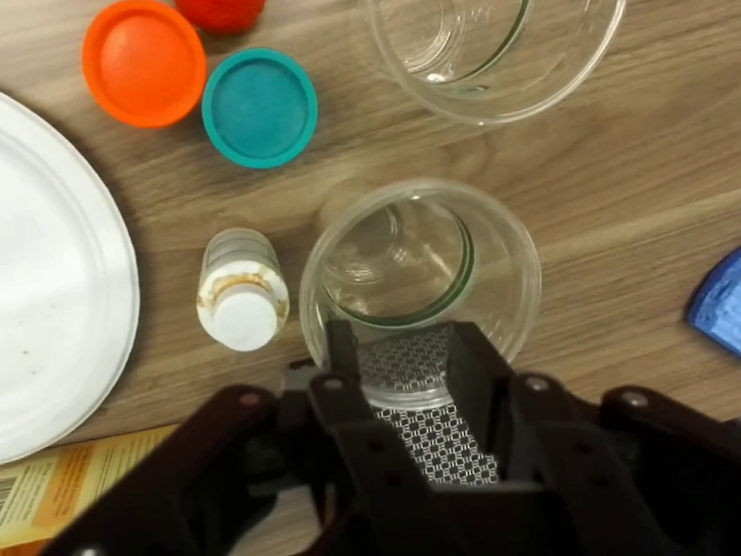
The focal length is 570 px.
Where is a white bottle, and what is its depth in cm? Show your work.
Pixel: (241, 302)
Endpoints: (198, 289), (286, 289)
Apparent span = 286 - 198 = 88 px
Physical span ~ 3.9 cm
Depth = focal length * physical span / apparent span = 570 * 3.9 / 88 = 25.3 cm
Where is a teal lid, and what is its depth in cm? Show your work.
Pixel: (258, 97)
Endpoints: (259, 49), (259, 167)
Apparent span = 167 - 49 = 118 px
Physical span ~ 5.0 cm
Depth = focal length * physical span / apparent span = 570 * 5.0 / 118 = 24.2 cm
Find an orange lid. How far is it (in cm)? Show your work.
Pixel: (141, 47)
Endpoints: (82, 63), (204, 63)
Apparent span = 204 - 82 = 122 px
Physical span ~ 5.0 cm
Depth = focal length * physical span / apparent span = 570 * 5.0 / 122 = 23.4 cm
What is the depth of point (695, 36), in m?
0.314
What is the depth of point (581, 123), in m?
0.323
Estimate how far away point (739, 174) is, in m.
0.343
